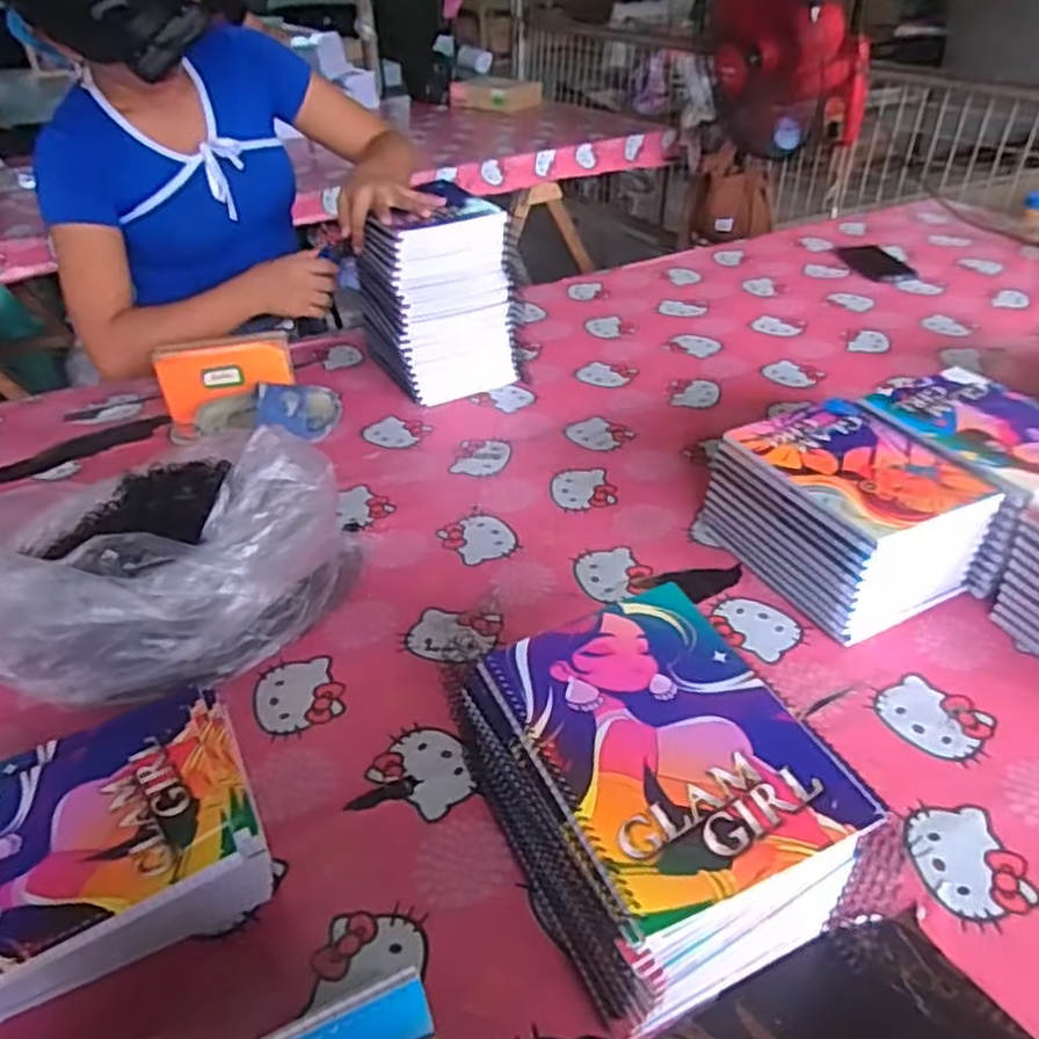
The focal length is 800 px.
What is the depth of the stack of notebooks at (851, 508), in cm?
75.7
